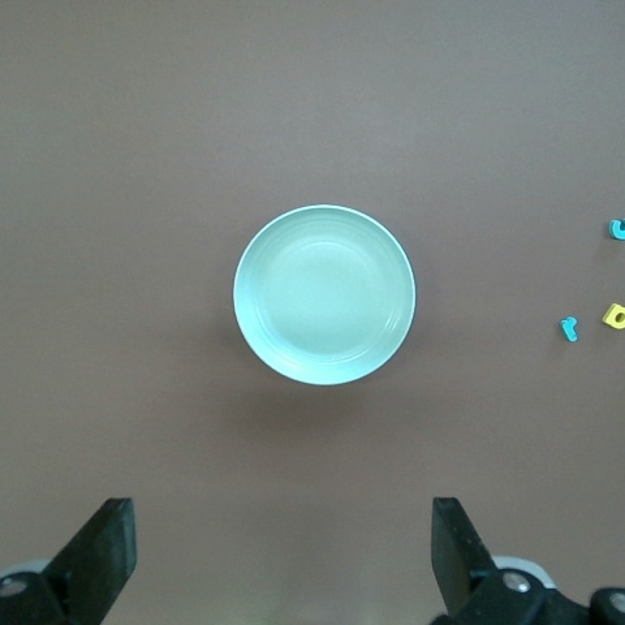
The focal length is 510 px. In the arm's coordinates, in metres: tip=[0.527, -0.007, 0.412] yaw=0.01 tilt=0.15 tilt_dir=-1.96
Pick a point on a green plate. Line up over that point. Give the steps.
Green plate: at (323, 296)
Spot straight below the gripper: (328, 290)
Error right in the image ≈ -0.006 m
Error up in the image ≈ -0.006 m
Image right, in the arm's axes = (cos(yaw), sin(yaw)) = (cos(0.01), sin(0.01)) = (1.000, 0.010)
Image up, in the arm's axes = (-sin(yaw), cos(yaw)) = (-0.010, 1.000)
Move = error right × image right + error up × image up = -0.006 × (1.000, 0.010) + (-0.006) × (-0.010, 1.000) = (-0.006, -0.006) m
New position = tip + move = (0.527, -0.007) + (-0.006, -0.006) = (0.521, -0.013) m
Length of the move = √((-0.006)² + (-0.006)²) = 0.008 m
Lined up already (within 0.02 m)? 0.008 < 0.02, so yes
